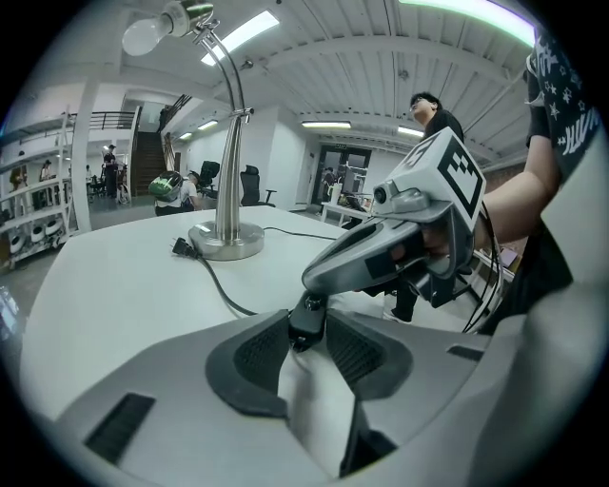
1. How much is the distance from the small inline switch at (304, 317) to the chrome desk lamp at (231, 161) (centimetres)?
26.9 cm
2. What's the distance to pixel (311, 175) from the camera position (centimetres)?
449.8 cm
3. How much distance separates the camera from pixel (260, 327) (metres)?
0.068 m
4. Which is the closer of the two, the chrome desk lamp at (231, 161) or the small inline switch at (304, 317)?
the small inline switch
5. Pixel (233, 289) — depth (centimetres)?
18.1 cm
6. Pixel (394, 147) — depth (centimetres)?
326.8 cm
